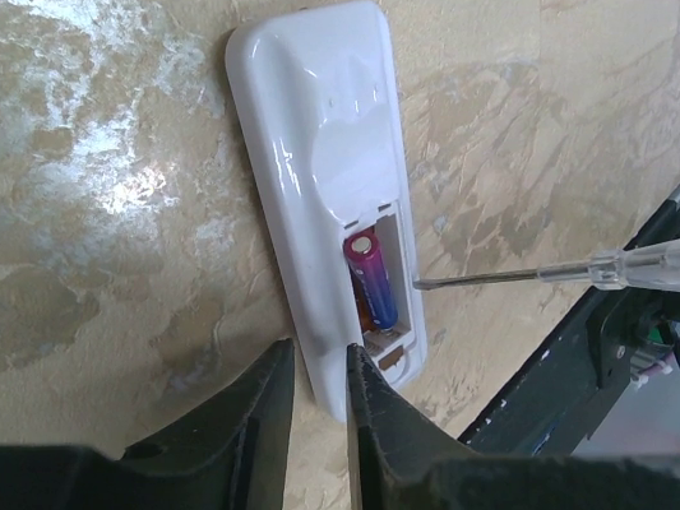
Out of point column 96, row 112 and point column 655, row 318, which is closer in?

point column 96, row 112

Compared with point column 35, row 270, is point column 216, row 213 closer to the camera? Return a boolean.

false

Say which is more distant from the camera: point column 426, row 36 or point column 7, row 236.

point column 426, row 36

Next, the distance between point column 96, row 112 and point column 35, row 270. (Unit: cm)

~3.9 cm

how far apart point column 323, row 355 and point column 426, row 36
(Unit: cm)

~11.3 cm

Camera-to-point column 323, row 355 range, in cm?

~15.7 cm

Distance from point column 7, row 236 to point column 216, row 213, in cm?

~5.0 cm

